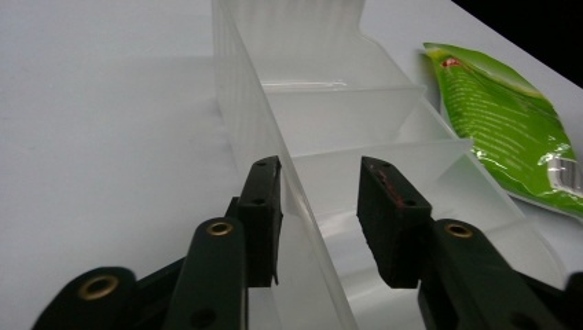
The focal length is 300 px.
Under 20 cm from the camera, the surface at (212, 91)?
No
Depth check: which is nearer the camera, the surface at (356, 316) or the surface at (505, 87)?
The surface at (356, 316), it seems.
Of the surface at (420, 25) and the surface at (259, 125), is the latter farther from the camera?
No
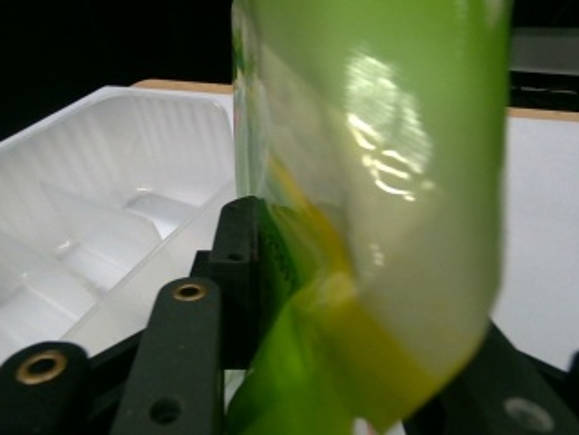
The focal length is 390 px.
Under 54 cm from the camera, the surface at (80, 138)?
Yes
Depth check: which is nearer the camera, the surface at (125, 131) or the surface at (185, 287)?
The surface at (185, 287), it seems.
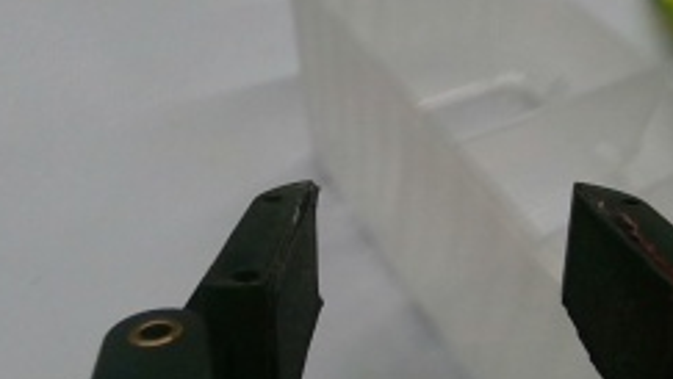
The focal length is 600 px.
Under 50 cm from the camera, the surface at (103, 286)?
Yes
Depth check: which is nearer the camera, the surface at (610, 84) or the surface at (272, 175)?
The surface at (610, 84), it seems.
